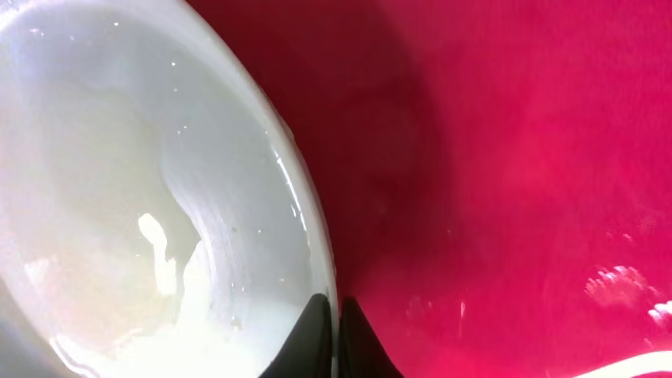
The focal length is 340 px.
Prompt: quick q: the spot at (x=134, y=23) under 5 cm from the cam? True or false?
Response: False

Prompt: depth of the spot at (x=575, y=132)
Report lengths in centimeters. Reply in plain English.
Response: From where the picture was taken, the spot at (x=575, y=132) is about 7 cm away.

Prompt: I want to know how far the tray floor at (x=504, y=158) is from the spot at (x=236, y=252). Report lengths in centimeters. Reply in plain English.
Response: Measured point to point, the tray floor at (x=504, y=158) and the spot at (x=236, y=252) are 8 cm apart.

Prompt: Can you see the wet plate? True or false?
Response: True

